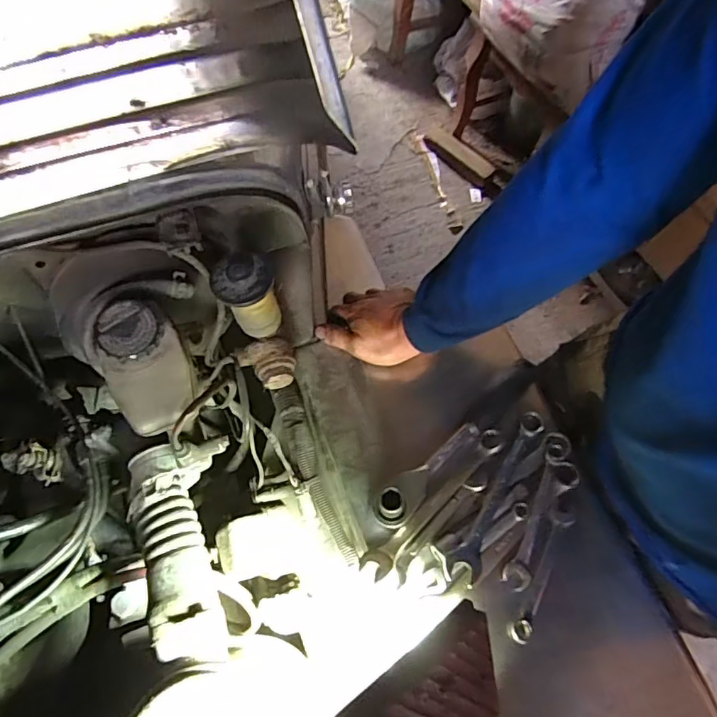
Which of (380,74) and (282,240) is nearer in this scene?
(282,240)

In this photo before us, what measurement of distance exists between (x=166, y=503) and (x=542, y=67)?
127.2 cm

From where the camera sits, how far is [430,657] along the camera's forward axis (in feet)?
1.299

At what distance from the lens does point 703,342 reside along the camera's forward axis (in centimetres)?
30.2

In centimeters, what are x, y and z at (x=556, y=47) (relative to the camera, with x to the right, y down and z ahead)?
(45.3, -71.3, 119.2)

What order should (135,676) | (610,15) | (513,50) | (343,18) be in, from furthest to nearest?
(343,18)
(513,50)
(610,15)
(135,676)

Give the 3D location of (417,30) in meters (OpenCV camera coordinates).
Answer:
(0.216, -1.194, 1.898)

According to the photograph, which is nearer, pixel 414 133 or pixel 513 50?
pixel 513 50

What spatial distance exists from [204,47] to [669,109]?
359 mm

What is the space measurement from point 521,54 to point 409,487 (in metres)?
1.191

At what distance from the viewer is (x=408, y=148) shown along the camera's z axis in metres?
1.822

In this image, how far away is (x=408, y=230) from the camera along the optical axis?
1678 millimetres

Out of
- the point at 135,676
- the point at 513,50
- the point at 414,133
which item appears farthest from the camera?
the point at 414,133

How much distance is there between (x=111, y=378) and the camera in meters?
0.473

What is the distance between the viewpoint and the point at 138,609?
2.156 feet

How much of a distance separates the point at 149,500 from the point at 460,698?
336mm

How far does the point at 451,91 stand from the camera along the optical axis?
190.4 cm

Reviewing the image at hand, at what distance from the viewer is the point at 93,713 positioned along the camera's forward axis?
0.572 metres

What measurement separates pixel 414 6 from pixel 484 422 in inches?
70.79

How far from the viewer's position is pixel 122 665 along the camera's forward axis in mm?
619

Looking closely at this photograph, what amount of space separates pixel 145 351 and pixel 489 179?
1563mm

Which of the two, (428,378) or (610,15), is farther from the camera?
(610,15)

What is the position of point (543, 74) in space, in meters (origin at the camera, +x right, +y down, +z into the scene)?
(0.446, -0.684, 1.255)
